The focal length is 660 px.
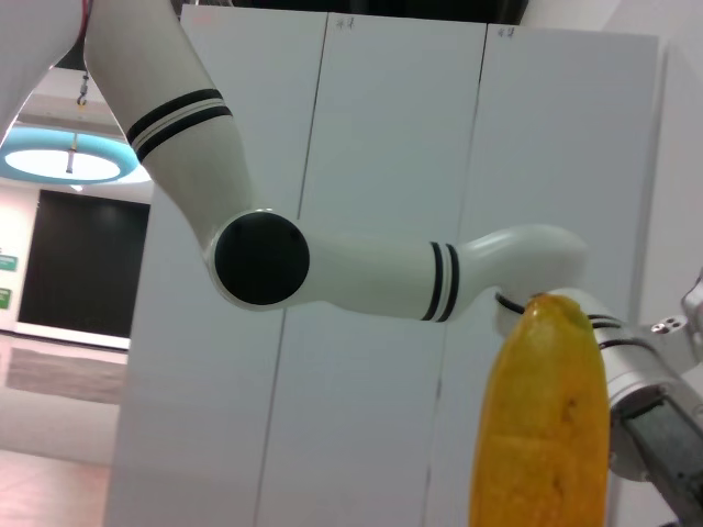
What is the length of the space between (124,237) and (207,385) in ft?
10.751

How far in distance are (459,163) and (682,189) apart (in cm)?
43.1

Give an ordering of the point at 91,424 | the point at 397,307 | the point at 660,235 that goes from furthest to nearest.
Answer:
the point at 91,424 → the point at 660,235 → the point at 397,307

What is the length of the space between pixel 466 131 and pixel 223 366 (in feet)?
2.387

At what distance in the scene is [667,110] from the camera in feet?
4.325

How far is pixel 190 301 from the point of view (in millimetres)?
1470

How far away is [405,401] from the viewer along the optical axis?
1383mm

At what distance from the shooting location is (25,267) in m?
4.539

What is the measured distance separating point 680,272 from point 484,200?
0.410 m

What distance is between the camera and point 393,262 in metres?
0.413

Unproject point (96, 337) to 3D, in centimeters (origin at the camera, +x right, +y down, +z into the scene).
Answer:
(-172.9, 47.5, 440.6)

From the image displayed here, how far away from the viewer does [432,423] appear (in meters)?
1.371

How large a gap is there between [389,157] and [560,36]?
1.439 feet

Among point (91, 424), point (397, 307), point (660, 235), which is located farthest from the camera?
point (91, 424)

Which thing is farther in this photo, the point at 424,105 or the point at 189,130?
the point at 424,105

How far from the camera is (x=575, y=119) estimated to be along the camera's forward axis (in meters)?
1.389

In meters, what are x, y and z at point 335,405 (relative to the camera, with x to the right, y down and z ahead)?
(-0.050, 0.297, 1.406)

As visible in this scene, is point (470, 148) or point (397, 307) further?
point (470, 148)

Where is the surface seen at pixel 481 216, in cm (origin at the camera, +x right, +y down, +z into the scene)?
(25.7, -10.2, 139.3)

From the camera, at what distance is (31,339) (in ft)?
14.563

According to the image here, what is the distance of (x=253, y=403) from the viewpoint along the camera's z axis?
1434 millimetres

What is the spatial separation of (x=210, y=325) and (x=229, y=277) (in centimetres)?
110.3

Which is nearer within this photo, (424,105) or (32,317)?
(424,105)
